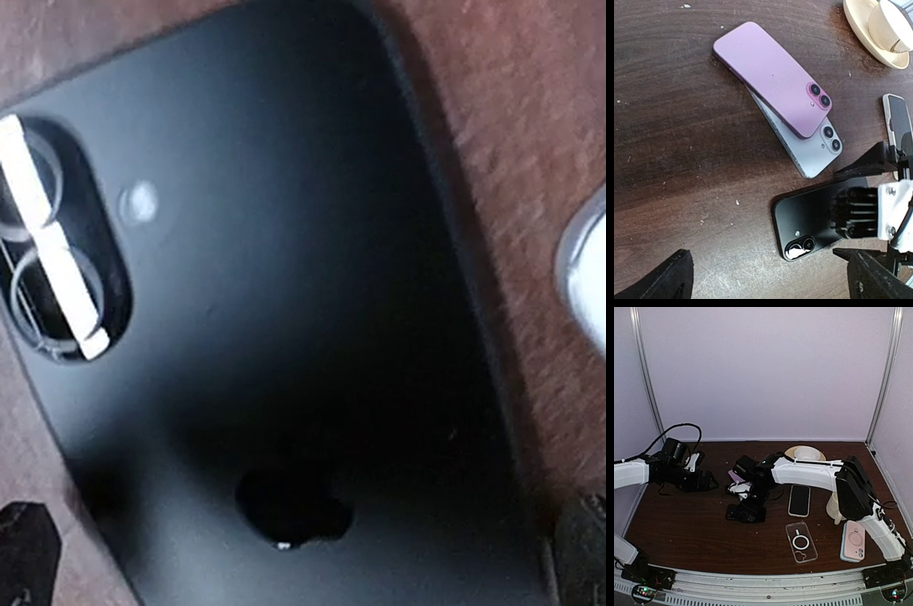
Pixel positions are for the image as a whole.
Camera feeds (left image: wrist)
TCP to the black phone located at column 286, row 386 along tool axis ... 9 mm
